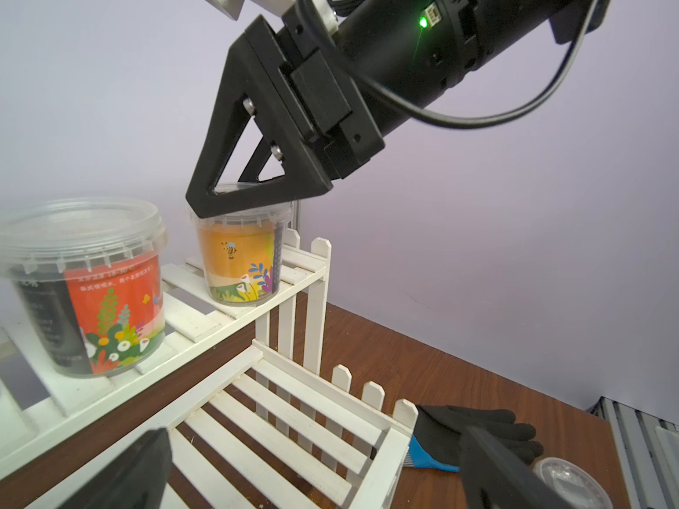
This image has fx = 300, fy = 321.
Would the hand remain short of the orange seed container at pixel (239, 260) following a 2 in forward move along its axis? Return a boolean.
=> True
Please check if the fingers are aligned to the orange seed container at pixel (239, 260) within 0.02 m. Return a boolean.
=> False
